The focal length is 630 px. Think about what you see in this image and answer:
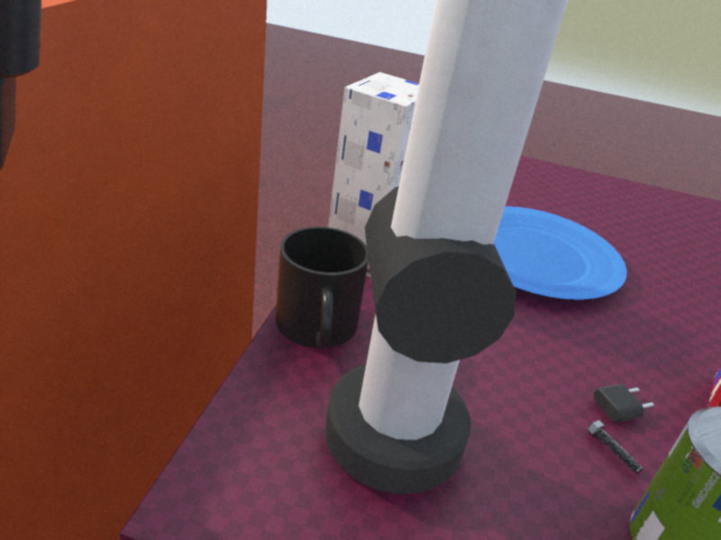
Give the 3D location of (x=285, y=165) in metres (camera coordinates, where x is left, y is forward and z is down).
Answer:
(0.345, 2.866, -0.481)

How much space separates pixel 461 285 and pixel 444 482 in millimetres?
186

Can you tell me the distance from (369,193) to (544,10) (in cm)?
35.2

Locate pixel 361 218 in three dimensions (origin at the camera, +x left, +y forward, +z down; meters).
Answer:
(-0.001, 0.654, -0.054)

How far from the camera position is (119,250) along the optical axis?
79.4 cm

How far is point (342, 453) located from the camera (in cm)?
45.8

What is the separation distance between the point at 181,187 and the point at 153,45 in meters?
0.222

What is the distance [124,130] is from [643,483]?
650 millimetres

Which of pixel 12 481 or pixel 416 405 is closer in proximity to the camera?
pixel 416 405

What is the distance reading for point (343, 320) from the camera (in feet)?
1.867

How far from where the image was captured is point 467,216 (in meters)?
0.352

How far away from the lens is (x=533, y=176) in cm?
97.5

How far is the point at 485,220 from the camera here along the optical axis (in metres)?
0.358

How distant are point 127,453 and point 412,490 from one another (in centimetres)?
66.3

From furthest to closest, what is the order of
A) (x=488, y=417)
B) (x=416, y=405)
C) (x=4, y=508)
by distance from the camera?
(x=4, y=508) > (x=488, y=417) > (x=416, y=405)

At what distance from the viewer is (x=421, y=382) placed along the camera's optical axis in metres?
0.423

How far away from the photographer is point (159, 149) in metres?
0.827

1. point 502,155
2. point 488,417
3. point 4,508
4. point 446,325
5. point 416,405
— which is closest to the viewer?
point 502,155

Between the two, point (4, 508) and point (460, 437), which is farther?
point (4, 508)

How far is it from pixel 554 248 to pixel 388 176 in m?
0.281

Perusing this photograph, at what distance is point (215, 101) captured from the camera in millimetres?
949

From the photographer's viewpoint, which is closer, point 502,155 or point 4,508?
point 502,155

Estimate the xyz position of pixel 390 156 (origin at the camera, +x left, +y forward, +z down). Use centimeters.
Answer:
(-2.9, 60.4, -11.0)
